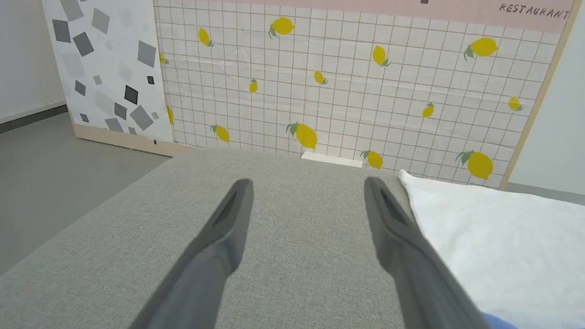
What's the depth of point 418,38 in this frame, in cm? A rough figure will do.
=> 83 centimeters
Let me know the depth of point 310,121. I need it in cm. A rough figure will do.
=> 103 centimeters
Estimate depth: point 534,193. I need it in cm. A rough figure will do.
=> 108 centimeters
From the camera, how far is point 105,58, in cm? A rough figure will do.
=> 113 centimeters
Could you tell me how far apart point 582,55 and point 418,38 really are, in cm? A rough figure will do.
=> 56 centimeters
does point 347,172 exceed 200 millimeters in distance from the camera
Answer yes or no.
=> yes
